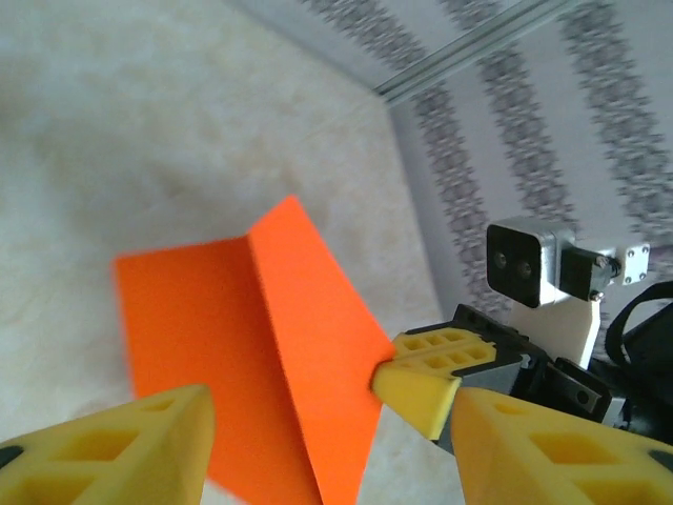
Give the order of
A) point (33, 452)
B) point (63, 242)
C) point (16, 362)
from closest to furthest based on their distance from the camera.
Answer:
point (33, 452), point (16, 362), point (63, 242)

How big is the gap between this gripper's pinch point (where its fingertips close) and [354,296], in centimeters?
9.0

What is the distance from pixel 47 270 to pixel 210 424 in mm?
228

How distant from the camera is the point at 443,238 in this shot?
0.79 metres

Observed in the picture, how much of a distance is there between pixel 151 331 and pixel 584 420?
0.18m

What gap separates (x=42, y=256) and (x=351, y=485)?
0.23 metres

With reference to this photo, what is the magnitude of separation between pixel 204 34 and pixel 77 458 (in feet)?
1.54

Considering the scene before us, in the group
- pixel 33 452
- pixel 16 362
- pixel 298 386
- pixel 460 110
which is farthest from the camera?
pixel 460 110

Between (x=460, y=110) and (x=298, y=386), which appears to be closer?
(x=298, y=386)

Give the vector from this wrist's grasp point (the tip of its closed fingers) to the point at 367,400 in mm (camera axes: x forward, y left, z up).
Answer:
(108, -18, -36)

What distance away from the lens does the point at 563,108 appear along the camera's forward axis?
0.67 m

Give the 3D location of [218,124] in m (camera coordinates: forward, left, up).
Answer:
(0.418, 0.113, 0.133)

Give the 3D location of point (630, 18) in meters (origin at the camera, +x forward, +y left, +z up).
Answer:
(0.613, -0.450, 0.355)

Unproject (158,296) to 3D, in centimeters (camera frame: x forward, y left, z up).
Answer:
(19.7, 8.2, -1.9)

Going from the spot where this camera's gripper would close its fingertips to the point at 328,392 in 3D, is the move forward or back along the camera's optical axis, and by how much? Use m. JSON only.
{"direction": "forward", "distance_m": 0.097}

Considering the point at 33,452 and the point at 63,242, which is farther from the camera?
the point at 63,242

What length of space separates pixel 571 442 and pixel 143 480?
0.07m

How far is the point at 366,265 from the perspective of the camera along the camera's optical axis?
22.53 inches

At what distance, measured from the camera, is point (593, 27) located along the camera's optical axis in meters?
0.64

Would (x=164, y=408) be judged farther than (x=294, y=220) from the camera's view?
No

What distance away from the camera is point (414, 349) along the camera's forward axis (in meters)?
0.22

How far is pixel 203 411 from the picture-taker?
8.9 cm

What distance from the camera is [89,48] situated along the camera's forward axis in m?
0.33

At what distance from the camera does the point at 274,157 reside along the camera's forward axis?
0.48 meters

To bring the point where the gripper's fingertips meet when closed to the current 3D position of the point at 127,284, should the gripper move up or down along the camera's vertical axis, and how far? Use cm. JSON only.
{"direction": "up", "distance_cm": 2.0}

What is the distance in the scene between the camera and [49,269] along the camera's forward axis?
262 millimetres

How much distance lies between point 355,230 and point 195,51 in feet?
0.96
